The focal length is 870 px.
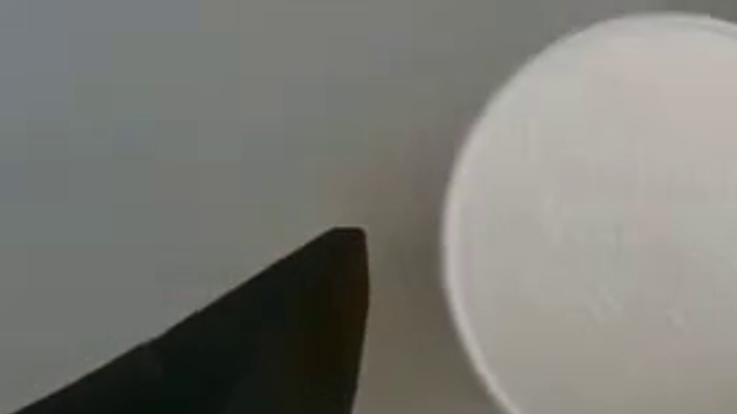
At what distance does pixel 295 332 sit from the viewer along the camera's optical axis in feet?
0.275

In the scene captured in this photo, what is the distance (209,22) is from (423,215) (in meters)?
0.048

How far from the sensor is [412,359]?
0.141m

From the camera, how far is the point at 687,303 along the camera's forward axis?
75 mm

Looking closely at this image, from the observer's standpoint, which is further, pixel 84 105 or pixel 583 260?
pixel 84 105

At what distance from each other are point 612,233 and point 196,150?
3.40 inches

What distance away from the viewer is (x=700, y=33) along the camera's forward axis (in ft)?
0.248

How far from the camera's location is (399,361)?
0.141 meters

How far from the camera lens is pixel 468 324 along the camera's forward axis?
0.254 feet

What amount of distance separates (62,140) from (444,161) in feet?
0.198

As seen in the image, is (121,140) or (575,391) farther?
(121,140)

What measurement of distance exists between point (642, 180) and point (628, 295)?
0.010 meters

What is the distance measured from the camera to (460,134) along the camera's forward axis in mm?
144

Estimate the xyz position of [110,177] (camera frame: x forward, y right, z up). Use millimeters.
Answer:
(146, -40, 5)

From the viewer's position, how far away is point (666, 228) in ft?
0.247

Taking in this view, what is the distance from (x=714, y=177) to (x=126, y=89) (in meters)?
0.102

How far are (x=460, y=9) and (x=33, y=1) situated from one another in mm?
70

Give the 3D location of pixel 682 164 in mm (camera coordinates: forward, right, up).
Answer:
(75, 28, 4)

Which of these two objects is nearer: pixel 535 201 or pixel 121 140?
pixel 535 201

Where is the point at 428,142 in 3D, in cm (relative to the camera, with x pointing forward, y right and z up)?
(14.4, 1.0, 1.1)

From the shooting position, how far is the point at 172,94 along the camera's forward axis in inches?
5.80
